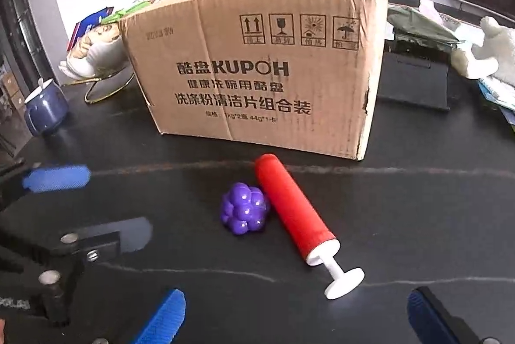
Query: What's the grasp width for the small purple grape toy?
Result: 0.034 m
